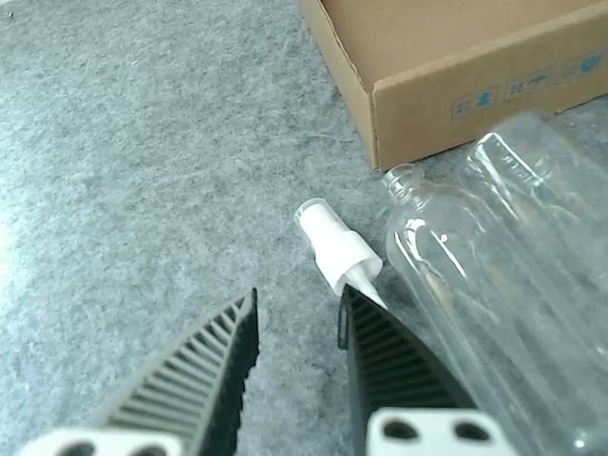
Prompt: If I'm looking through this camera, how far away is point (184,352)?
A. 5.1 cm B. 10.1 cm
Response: B

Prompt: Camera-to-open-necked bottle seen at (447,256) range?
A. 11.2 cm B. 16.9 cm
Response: B

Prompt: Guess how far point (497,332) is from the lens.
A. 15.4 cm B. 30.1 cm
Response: A

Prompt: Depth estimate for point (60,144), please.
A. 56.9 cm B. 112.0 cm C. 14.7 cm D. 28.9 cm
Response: D

